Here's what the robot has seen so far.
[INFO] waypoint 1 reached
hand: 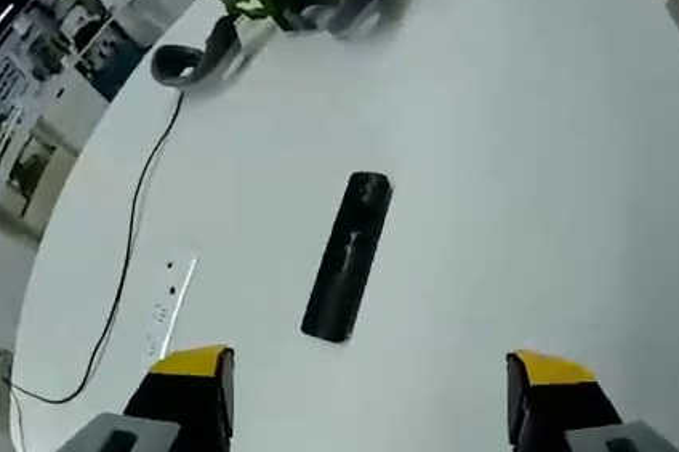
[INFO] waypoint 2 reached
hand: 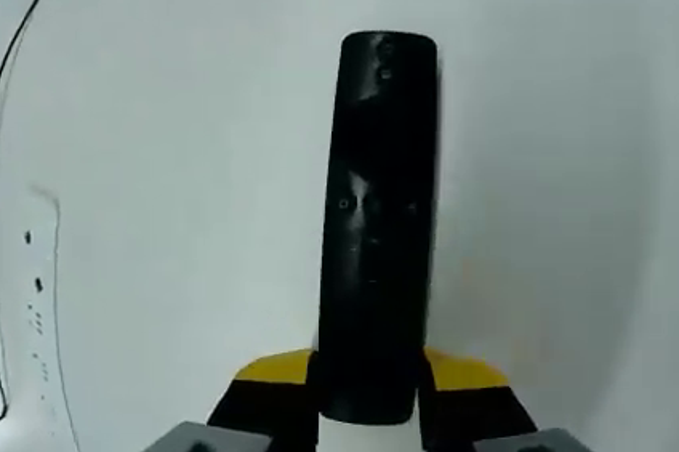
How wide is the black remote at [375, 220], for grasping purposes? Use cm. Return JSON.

{"answer_cm": 3.6}

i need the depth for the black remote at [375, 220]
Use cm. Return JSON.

{"answer_cm": 10.7}

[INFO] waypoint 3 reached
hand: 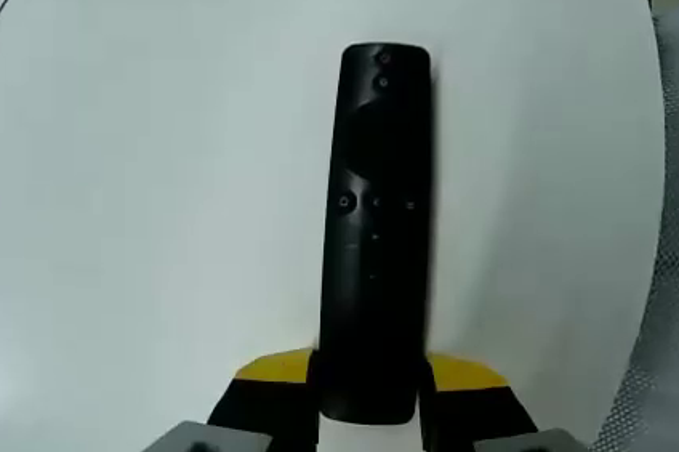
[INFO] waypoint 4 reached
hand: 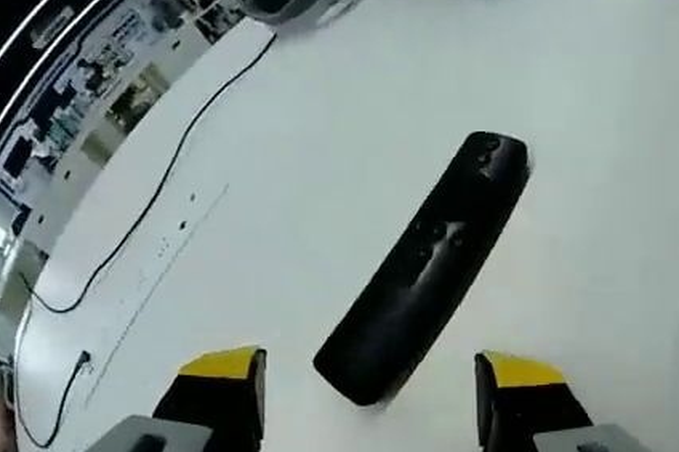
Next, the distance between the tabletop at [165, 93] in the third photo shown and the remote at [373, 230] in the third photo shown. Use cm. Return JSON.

{"answer_cm": 12.9}

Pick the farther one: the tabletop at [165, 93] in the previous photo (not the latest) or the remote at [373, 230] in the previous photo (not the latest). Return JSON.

{"answer": "tabletop"}

